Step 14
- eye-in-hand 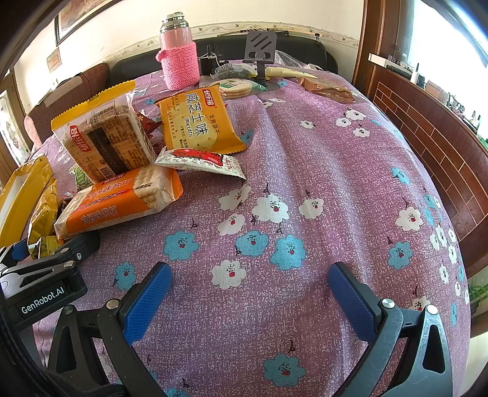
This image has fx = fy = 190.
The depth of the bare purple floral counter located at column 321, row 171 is 16 centimeters.
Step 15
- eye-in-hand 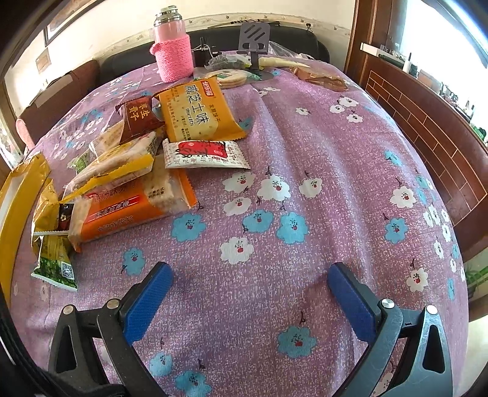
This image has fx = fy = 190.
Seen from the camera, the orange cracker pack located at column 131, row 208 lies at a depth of 11 centimeters.
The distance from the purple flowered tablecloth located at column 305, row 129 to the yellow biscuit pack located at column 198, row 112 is 12 centimeters.
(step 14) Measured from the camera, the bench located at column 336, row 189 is 14 centimeters away.
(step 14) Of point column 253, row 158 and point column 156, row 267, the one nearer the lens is point column 156, row 267.
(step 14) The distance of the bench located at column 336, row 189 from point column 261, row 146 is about 8 centimeters.
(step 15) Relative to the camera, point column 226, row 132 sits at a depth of 17 centimeters.
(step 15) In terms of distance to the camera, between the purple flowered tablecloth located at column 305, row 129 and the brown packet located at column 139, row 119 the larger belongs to the purple flowered tablecloth.
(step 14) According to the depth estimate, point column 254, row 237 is 12 centimeters from the camera.
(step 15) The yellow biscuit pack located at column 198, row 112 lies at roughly 17 centimeters from the camera.
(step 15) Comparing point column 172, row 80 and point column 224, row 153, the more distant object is point column 172, row 80.
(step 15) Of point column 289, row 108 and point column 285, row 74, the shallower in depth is point column 289, row 108.
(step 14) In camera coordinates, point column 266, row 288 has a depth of 10 centimeters.
